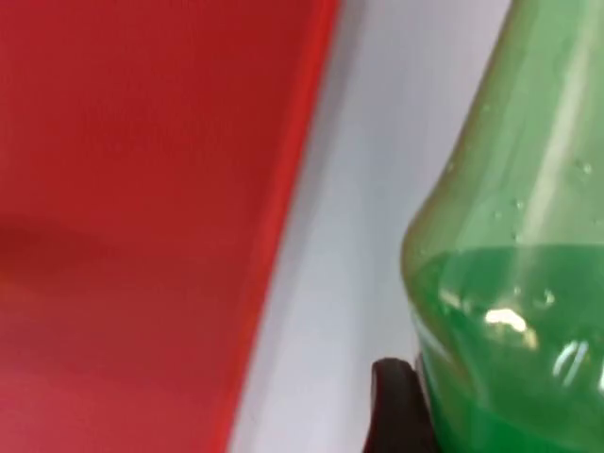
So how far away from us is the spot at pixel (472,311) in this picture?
Approximately 8.9 inches
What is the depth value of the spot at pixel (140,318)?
Approximately 9.6 inches
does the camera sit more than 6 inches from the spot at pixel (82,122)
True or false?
True
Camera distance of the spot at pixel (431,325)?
Approximately 9.0 inches
